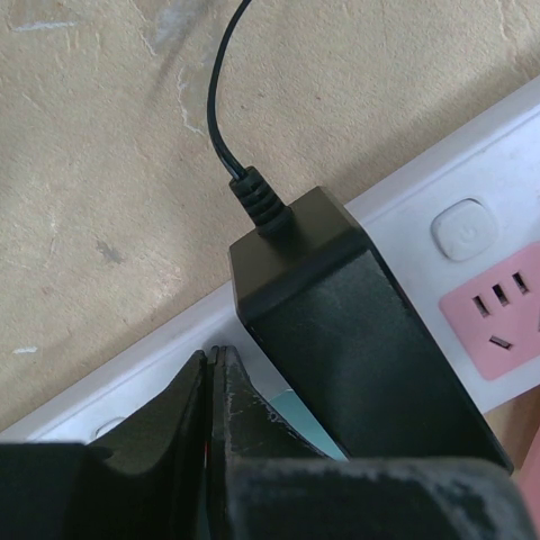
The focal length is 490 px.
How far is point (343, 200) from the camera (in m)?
0.162
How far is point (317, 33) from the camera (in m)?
0.146
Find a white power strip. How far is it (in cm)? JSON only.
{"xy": [537, 177], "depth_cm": 12.8}
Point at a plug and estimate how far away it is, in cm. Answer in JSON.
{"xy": [327, 315], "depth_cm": 9.1}
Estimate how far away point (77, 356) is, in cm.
18.4
